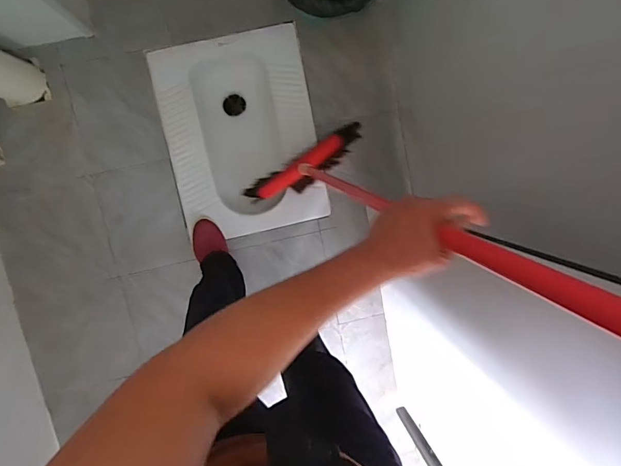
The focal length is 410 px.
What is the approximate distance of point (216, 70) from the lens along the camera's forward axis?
50.20 inches

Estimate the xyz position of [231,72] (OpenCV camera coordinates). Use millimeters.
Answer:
(-258, -523, 1312)

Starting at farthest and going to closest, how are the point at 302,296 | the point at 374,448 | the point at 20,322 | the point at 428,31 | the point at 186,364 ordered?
the point at 20,322, the point at 428,31, the point at 374,448, the point at 302,296, the point at 186,364

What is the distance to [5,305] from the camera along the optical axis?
116.8 centimetres

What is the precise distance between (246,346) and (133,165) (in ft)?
3.311

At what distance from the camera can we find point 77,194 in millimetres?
1173

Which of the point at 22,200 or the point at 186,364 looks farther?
the point at 22,200

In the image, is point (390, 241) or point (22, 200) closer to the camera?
point (390, 241)

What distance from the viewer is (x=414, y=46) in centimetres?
114.4

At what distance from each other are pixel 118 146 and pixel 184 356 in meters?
1.081

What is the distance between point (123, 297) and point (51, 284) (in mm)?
209

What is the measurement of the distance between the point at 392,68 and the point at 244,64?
484mm

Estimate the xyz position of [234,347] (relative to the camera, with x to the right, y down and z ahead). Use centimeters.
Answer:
(-6.5, 9.6, 35.3)

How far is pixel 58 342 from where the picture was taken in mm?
1229

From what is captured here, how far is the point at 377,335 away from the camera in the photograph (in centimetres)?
140.5

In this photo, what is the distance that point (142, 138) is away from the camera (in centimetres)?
122.7

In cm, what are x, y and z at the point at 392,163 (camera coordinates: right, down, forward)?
(26.2, -22.5, 134.2)

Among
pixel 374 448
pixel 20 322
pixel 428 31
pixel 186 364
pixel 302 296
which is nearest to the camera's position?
pixel 186 364

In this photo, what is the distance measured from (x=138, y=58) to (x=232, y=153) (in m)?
0.421

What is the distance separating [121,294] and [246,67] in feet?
2.733

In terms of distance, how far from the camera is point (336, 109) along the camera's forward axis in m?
1.270

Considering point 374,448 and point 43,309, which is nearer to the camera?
point 374,448

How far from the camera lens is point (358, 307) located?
1.378 m
